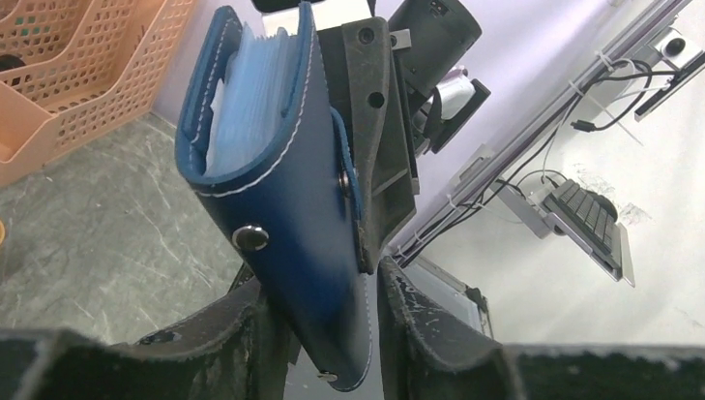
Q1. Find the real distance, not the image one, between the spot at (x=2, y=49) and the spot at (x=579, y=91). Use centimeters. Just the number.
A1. 89.1

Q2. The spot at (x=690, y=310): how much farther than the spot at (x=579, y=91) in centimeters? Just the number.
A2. 50.8

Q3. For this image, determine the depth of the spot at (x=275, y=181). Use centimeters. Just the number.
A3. 7.7

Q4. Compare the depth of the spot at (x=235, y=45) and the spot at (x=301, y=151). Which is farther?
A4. spot at (x=235, y=45)

